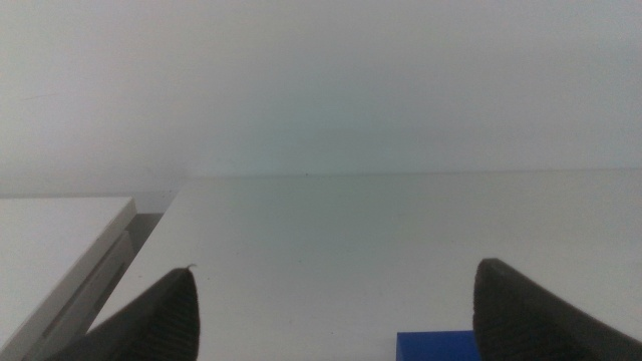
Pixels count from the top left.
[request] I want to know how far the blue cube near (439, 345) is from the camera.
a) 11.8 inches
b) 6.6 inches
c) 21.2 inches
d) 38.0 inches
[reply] a
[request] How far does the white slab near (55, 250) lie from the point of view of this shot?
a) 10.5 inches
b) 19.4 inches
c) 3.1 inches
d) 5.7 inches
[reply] b
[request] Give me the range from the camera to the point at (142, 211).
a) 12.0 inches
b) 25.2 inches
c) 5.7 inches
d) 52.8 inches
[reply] b
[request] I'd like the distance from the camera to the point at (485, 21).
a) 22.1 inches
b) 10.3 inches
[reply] a
